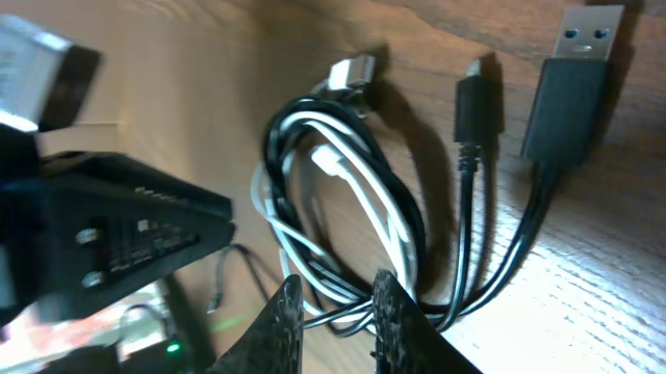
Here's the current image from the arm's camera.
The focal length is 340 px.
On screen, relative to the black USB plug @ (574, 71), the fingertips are lower.
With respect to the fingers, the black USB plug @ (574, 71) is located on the right.
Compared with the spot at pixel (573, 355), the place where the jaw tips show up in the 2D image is higher.
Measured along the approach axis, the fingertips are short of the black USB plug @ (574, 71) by 2 cm.
